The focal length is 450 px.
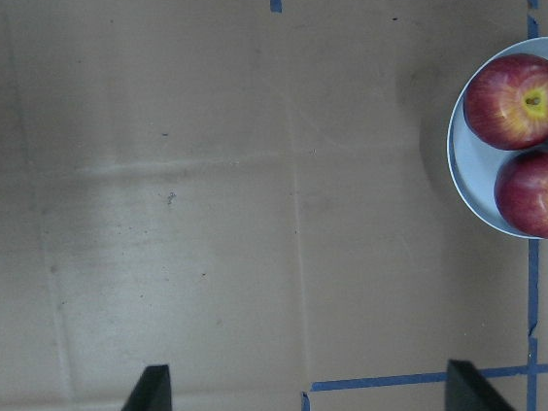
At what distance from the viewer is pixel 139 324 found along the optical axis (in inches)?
17.73

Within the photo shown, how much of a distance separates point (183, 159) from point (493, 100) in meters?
0.272

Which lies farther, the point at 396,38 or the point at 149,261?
the point at 149,261

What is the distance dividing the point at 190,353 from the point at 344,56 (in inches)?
12.77

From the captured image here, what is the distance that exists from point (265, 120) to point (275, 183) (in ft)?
0.194

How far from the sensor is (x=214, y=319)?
0.450 meters

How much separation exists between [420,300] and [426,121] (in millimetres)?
175

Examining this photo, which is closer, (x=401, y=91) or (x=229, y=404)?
(x=401, y=91)

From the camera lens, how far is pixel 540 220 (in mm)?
374

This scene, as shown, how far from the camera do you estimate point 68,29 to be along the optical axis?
412 mm

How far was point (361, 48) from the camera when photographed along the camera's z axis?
41.6cm

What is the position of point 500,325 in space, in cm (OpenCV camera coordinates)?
(22.8, 12.1, 45.2)

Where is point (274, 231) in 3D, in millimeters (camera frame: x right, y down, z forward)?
(0, 26, 439)

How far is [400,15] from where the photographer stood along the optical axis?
0.412 metres

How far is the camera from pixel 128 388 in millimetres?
459

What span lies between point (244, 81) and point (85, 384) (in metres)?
0.343

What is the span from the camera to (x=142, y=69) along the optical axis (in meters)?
0.417

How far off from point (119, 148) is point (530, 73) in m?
0.356

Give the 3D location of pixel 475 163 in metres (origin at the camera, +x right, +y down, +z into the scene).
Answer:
(0.188, -0.039, 0.422)

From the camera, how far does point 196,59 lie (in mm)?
417

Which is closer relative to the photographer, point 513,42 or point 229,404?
point 513,42
